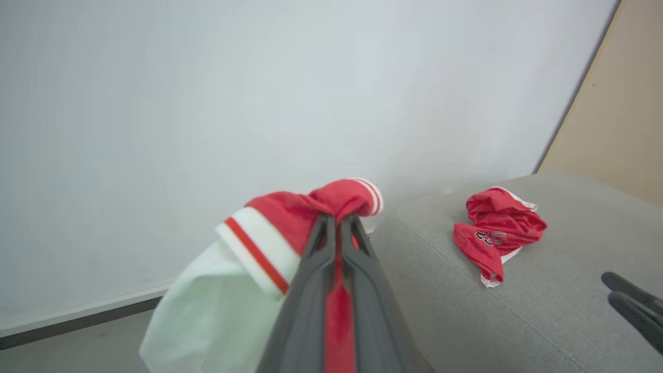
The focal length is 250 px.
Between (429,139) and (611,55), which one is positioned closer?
(429,139)

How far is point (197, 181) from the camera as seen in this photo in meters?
0.57

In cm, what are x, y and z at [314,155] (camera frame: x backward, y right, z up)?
(-70.1, -5.0, 11.8)

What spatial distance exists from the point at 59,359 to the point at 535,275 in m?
1.01

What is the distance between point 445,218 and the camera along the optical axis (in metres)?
0.59

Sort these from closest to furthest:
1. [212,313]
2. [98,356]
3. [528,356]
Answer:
[212,313] < [528,356] < [98,356]

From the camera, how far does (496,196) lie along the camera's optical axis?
499 millimetres

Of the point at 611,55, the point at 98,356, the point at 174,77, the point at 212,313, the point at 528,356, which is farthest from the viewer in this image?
the point at 611,55

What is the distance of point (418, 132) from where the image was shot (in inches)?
33.96

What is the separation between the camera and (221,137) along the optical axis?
1.828 feet

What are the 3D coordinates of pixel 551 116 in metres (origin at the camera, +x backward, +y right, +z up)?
(-1.293, 1.152, 0.426)

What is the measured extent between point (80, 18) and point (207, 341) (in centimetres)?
53.6

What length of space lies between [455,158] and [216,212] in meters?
0.92

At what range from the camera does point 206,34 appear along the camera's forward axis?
0.46 metres

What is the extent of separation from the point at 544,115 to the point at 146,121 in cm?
164.2

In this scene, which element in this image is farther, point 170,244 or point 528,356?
point 170,244

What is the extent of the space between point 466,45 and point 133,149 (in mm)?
937

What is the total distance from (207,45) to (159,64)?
0.305 feet

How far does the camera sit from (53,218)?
0.47 meters

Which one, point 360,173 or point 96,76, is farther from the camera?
point 360,173

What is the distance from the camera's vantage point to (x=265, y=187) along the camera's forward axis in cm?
66.8

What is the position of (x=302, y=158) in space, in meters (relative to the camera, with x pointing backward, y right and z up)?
(-0.685, -0.083, 0.105)

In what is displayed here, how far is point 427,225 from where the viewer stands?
0.58 metres
